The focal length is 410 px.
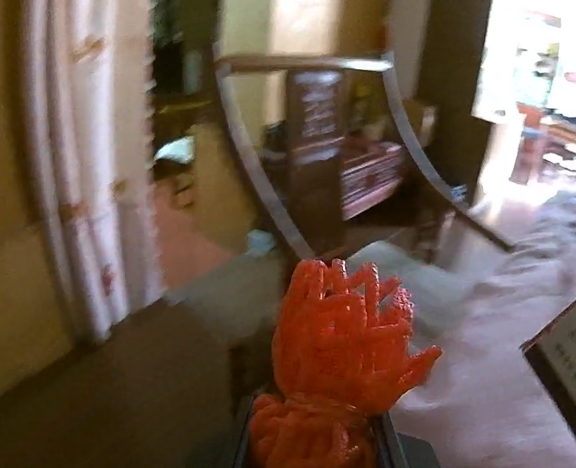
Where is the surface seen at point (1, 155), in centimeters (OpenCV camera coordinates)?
(-86.2, -27.8, 100.3)

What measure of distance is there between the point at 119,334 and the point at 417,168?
47.67 inches

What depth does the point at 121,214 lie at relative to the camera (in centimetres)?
148.4

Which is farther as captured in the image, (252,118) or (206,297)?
(252,118)

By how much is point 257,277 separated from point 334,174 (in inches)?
41.81

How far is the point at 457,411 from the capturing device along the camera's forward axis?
236mm

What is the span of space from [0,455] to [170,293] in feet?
3.31

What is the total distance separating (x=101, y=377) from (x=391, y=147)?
1811 mm

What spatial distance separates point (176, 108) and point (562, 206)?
2.93 metres

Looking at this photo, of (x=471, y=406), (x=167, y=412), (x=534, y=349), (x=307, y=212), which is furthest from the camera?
(x=167, y=412)

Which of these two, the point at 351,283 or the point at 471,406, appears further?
the point at 471,406

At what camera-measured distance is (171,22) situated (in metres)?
3.44

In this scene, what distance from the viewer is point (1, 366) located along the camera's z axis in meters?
1.15

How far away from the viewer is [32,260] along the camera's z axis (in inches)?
47.03

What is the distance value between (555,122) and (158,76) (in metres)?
3.77

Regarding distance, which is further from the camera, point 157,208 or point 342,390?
point 157,208

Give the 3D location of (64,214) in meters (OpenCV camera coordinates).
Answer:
(-0.749, -0.091, 1.227)

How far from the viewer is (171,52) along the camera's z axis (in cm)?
356.1

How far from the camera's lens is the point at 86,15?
1.04m

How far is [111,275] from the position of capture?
1.49 meters

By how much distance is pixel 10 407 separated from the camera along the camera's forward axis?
104.6cm

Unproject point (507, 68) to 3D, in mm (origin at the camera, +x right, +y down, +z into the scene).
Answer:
(1662, -1373, 2696)

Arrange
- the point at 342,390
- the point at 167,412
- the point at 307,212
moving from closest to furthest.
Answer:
the point at 342,390
the point at 307,212
the point at 167,412
